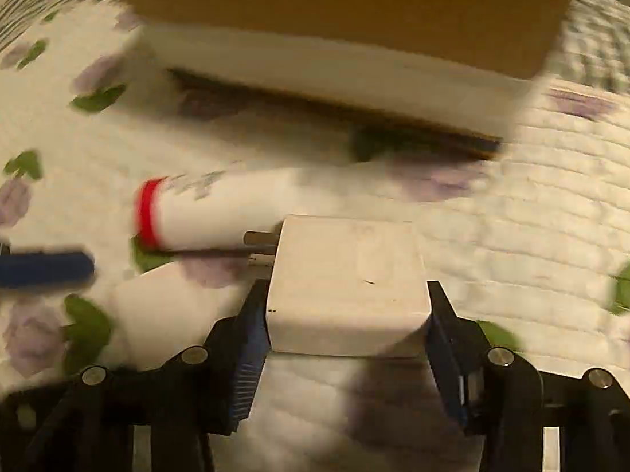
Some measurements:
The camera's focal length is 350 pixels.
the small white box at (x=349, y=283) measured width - 4.8 cm.
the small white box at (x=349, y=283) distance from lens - 10.6 cm.
